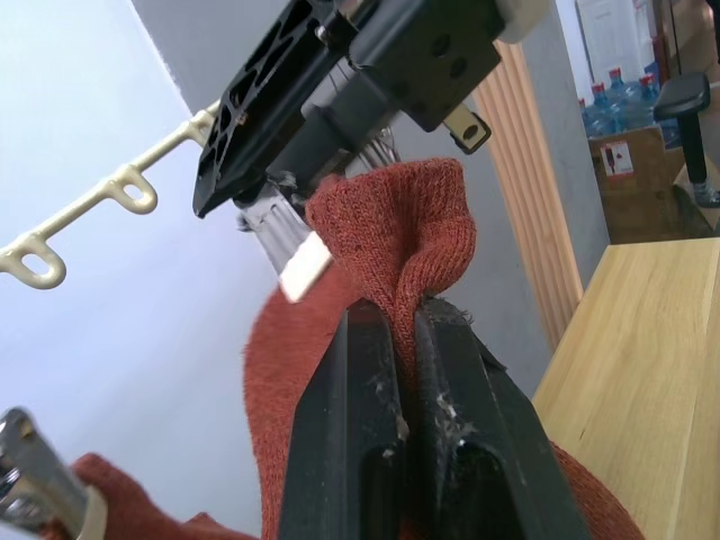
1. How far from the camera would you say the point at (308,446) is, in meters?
0.061 m
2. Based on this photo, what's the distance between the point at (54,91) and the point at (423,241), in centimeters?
83.4 cm
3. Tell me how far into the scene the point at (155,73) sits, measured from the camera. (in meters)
0.815 m
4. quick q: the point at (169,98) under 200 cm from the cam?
yes
